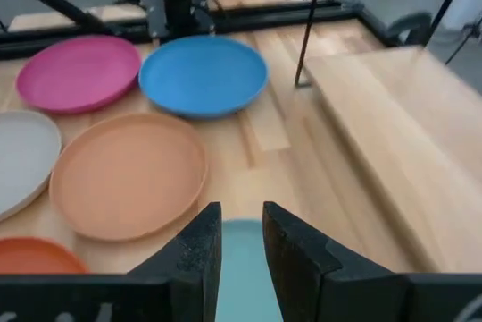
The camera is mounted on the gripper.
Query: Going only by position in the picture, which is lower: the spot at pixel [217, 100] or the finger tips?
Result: The finger tips.
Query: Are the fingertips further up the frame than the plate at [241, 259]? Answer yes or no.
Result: Yes.
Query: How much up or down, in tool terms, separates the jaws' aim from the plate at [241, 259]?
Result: 0.141 meters down.
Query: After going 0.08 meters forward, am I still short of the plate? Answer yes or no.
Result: Yes.
